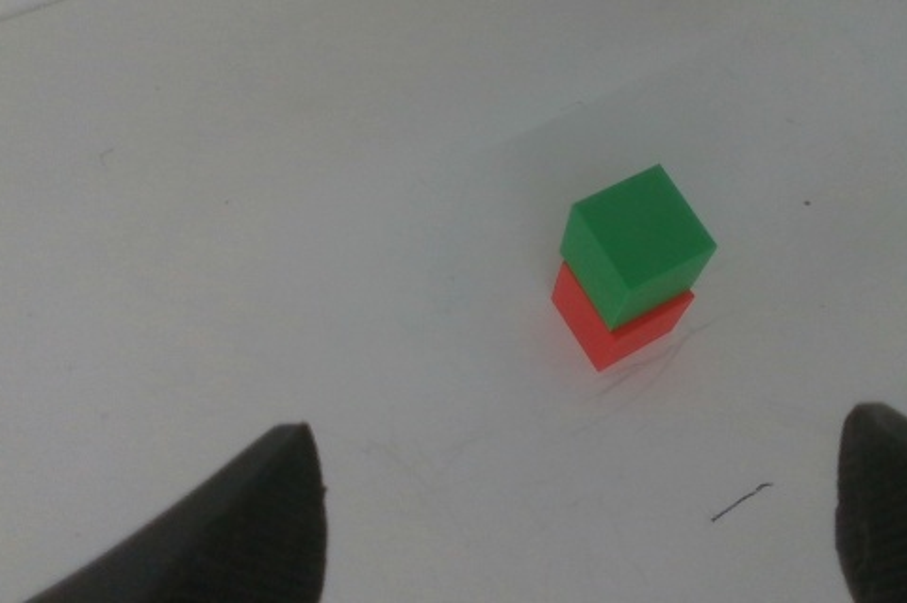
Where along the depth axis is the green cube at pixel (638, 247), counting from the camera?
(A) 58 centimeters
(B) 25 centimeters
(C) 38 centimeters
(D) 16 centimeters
C
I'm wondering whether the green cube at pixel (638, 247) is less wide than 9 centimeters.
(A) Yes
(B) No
A
